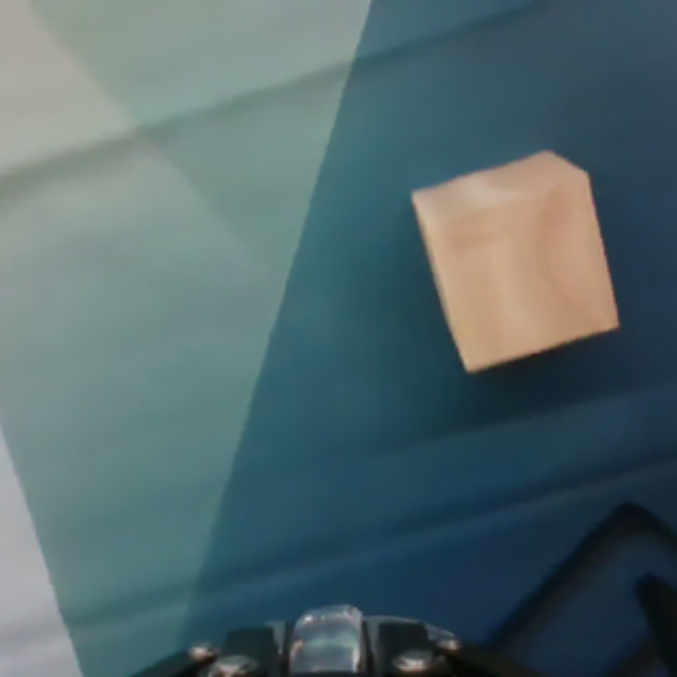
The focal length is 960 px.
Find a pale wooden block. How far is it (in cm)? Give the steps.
Pixel: (509, 216)
Opposite edges: (438, 282), (599, 235)
Apparent size = √((599 - 438)² + (282 - 235)²) = 168 px
Real size ≈ 5.9 cm
Distance = focal length · real size / apparent size = 960 · 5.9 / 168 = 33.7 cm
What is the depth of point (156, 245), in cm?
40.1
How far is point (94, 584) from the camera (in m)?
0.454
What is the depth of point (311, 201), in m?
0.396
